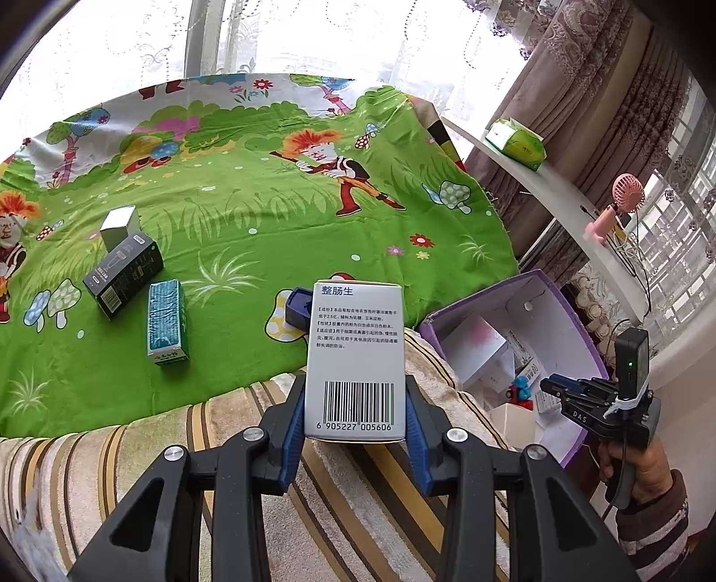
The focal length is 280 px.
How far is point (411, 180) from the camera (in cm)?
39.7
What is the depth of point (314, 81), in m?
0.491
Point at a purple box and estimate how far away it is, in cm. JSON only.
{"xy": [526, 304], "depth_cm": 45.0}
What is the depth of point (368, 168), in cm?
43.9
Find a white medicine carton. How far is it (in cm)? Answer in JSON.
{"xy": [356, 344], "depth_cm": 11.0}
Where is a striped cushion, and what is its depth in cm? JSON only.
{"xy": [351, 518], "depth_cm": 9.8}
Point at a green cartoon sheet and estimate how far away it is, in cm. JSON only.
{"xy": [264, 185], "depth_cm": 35.8}
